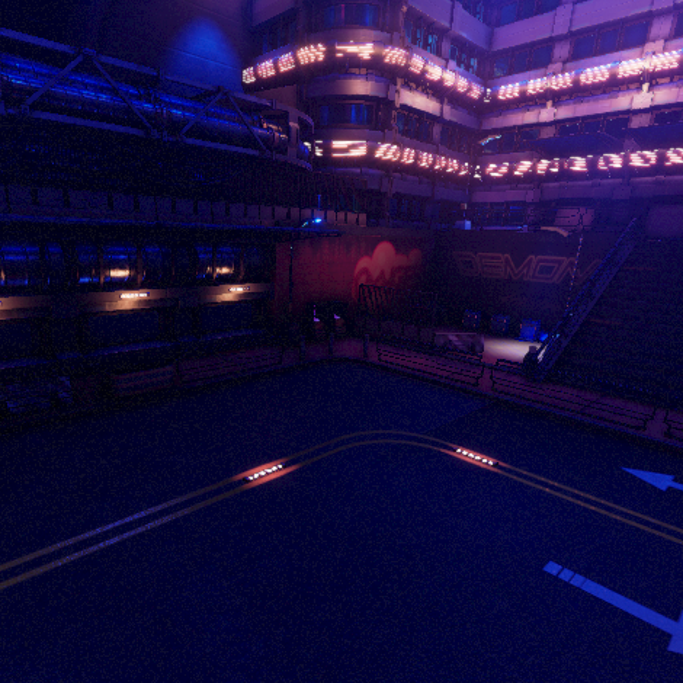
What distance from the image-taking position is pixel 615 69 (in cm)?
2859

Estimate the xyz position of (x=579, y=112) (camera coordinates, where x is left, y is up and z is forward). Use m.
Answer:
(-14.04, 13.53, 30.54)

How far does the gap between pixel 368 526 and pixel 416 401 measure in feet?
26.5

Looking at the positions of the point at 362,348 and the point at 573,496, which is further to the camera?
the point at 362,348

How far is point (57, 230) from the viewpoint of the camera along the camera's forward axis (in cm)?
1530

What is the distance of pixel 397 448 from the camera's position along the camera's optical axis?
12939mm

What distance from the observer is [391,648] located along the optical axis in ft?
20.9

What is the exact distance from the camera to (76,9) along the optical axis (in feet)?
74.6

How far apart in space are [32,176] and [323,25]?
60.8 ft

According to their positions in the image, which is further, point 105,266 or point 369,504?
point 105,266

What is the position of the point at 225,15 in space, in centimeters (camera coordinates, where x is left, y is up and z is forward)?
(701, 1919, 2865)

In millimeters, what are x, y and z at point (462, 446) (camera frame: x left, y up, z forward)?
(-3377, -3043, 13343)

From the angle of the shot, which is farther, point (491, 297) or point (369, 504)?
point (491, 297)

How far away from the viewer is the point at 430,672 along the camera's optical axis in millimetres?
6086

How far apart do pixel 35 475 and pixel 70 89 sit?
11682 mm

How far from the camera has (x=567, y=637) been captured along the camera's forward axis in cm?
693

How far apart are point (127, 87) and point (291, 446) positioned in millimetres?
13827

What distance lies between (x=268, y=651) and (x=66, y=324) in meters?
15.0

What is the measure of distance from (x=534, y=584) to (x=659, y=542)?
132 inches

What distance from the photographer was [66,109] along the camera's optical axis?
1445 cm

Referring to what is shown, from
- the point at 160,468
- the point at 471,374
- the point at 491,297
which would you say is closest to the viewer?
the point at 160,468

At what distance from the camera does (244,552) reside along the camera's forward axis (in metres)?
8.09

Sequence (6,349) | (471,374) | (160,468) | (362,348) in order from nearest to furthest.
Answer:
(160,468)
(6,349)
(471,374)
(362,348)
